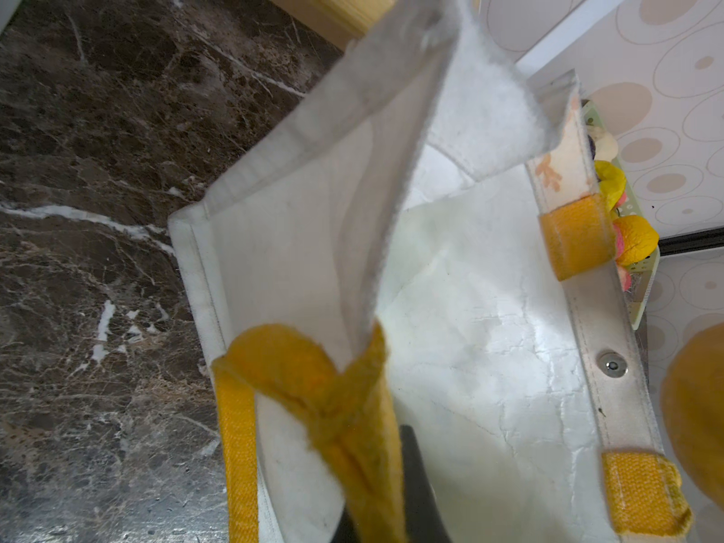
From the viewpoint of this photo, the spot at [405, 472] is 0.07 meters away.
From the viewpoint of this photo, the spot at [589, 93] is 0.46 meters away.
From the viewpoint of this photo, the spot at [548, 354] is 0.20 meters away.
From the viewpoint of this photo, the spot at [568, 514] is 0.20 meters away.
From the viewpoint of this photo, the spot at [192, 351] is 0.25 meters away.
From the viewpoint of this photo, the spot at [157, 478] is 0.23 meters away.
